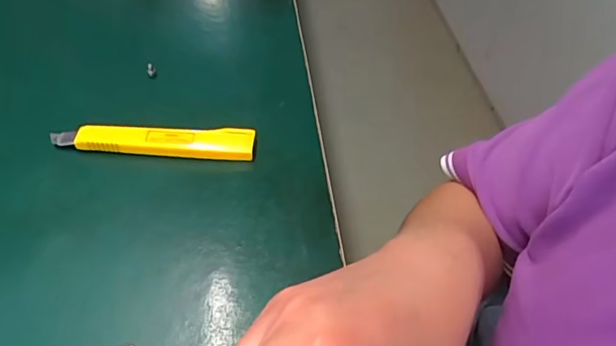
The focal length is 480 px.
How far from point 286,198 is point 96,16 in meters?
0.423

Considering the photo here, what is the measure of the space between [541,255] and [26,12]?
1.947 feet

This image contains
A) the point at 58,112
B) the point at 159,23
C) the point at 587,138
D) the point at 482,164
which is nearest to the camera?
the point at 587,138

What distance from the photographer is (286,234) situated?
278 mm

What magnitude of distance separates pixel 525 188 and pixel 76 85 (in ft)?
1.917

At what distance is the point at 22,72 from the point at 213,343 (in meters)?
0.539

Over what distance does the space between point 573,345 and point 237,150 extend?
21.2 centimetres

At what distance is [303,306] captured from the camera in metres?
0.182

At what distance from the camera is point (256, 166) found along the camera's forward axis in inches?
12.15

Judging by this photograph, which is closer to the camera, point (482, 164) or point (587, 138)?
point (587, 138)

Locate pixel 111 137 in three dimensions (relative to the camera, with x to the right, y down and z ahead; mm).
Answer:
(-126, -22, 308)

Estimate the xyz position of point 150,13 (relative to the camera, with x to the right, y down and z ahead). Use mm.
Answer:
(-188, -191, 575)

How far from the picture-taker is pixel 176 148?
1.000 feet

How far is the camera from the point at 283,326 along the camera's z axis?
0.585 feet

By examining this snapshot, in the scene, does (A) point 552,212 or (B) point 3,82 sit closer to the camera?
(A) point 552,212

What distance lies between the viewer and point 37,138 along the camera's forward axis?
2.245 feet

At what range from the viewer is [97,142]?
0.306 meters

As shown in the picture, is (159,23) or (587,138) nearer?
(587,138)

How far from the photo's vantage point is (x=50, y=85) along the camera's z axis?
637 millimetres

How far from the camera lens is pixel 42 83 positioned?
62.8 centimetres

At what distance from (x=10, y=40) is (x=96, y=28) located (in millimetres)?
105

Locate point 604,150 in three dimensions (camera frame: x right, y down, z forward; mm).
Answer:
(146, -11, 241)

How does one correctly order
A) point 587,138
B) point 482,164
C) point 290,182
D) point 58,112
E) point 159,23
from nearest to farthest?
1. point 587,138
2. point 290,182
3. point 482,164
4. point 159,23
5. point 58,112
